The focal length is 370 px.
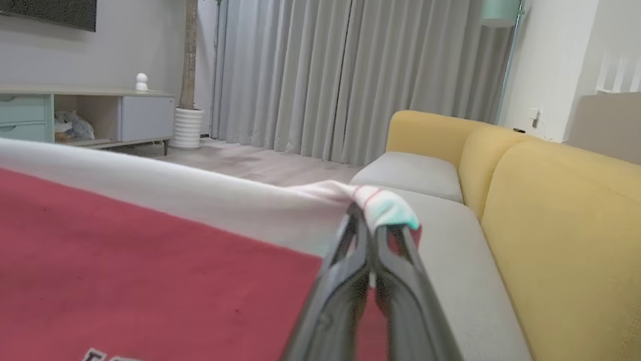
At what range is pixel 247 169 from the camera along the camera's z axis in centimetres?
307.1

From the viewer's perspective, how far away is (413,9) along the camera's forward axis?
342.3 cm

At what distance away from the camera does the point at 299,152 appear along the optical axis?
4011 mm

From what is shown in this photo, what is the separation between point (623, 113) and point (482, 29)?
255.1 centimetres

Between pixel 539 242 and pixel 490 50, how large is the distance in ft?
10.159

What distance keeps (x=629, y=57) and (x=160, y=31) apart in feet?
11.088

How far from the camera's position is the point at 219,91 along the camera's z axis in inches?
163.26

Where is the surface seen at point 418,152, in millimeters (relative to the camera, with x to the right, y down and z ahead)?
(792, -228, 2900)

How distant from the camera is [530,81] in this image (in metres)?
2.302

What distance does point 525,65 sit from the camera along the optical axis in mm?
2562

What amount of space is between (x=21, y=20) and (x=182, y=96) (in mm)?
1289

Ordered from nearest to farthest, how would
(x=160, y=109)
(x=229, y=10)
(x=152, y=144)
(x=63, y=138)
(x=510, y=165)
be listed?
(x=510, y=165), (x=63, y=138), (x=160, y=109), (x=152, y=144), (x=229, y=10)

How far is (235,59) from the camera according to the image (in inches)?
159.05

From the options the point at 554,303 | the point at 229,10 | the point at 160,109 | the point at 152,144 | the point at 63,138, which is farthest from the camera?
the point at 229,10

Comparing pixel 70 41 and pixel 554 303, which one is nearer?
pixel 554 303

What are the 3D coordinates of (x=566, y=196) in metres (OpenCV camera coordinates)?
(0.512, 0.033, 0.701)

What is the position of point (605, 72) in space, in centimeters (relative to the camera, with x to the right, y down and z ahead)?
(119.8, -45.9, 138.5)

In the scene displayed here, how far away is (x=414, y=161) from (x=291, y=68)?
2.075 metres

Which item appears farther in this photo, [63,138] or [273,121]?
[273,121]

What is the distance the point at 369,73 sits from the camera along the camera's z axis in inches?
143.95

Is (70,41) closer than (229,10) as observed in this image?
Yes

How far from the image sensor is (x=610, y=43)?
1417 mm

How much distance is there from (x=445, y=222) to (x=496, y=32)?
2.848 m
